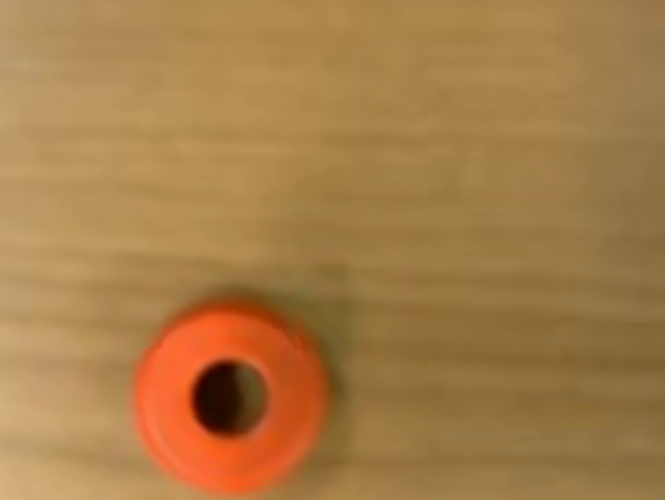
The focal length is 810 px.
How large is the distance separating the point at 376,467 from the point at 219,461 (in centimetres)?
4.3

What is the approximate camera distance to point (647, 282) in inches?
8.45

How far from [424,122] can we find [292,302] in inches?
2.29

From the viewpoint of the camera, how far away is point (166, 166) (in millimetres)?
201

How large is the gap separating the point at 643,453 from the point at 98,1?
18.1 cm

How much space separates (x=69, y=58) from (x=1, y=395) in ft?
0.281

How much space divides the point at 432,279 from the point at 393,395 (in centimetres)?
3.0

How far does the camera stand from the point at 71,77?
0.655 ft

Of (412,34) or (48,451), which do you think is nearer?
(48,451)

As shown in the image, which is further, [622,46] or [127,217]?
[622,46]

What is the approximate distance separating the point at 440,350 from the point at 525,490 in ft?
0.131

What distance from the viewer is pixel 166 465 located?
0.178 meters

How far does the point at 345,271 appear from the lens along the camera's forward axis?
0.204m

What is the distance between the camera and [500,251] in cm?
21.0

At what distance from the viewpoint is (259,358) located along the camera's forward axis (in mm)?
180

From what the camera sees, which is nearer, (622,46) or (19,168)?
(19,168)

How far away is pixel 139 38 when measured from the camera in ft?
0.665

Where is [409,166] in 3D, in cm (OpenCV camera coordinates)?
(2.0, -2.2, 20.9)

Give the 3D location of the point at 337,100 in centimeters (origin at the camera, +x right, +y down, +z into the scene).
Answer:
(0.1, -3.9, 20.8)

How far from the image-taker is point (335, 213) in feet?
0.674

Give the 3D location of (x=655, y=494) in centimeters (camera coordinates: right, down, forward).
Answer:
(8.1, 6.1, 21.0)
